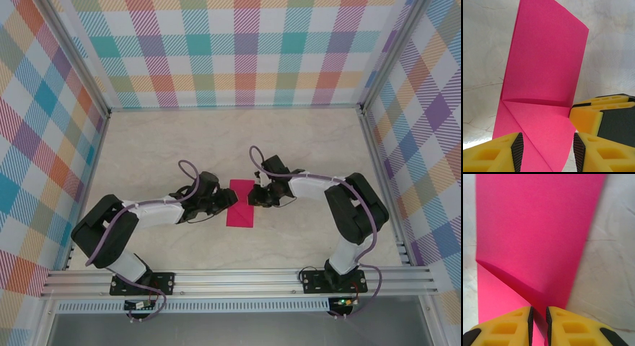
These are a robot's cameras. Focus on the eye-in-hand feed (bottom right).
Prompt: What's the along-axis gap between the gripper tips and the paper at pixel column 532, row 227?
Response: 0.9 in

